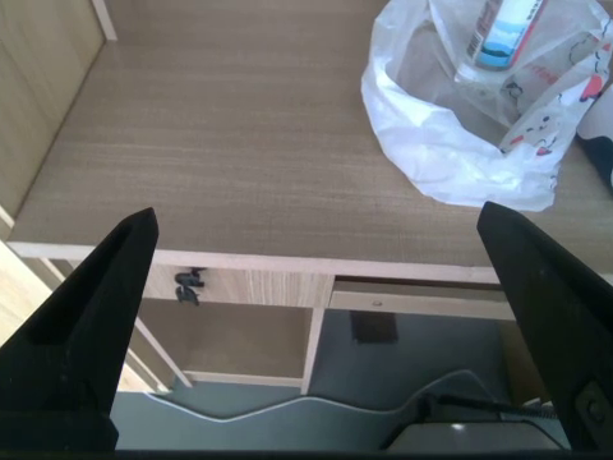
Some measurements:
Q1. quick check: the spot at (438, 205) or the spot at (565, 363) closer to cam?
A. the spot at (438, 205) B. the spot at (565, 363)
A1. B

Q2. How far apart, point to point, are the spot at (376, 176) and the bottle seen at (503, 31)?
A. 0.293 meters B. 0.431 meters C. 0.199 meters D. 0.136 meters
A2. C

Q3. Compared with the spot at (376, 176), is the spot at (211, 28) closer to the camera?
A. Yes B. No
A3. B

Q4. The spot at (211, 28) and the spot at (465, 332): distance?
A. 1.725 meters B. 6.052 meters C. 0.921 meters D. 3.231 meters
A4. C

Q5. How far away does the spot at (465, 332) sit from the point where this was shot?
A. 1.097 meters B. 0.577 meters
A5. A

Q6. Any idea how far the spot at (290, 385) is from the spot at (438, 205)?
A. 0.655 meters B. 0.436 meters
A6. A

